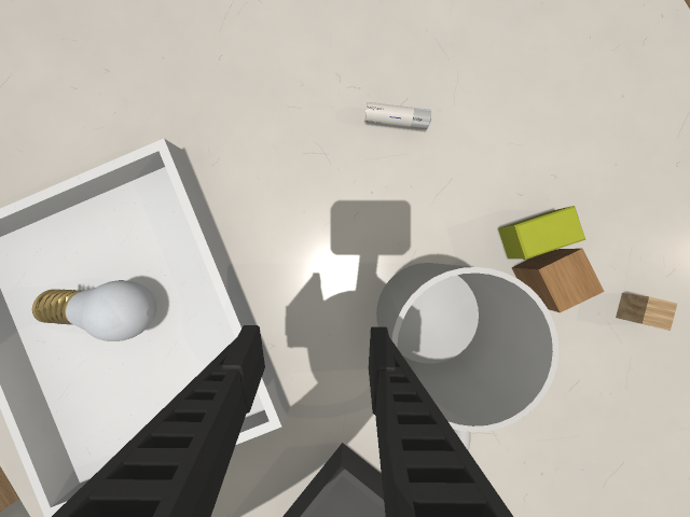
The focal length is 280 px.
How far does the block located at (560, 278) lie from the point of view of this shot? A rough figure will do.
8 in
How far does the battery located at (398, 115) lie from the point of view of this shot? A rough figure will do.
8 in
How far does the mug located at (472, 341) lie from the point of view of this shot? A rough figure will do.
9 in
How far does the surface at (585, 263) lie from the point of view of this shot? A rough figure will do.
8 in
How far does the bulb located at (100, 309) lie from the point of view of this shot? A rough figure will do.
7 in
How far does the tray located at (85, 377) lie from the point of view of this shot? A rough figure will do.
9 in
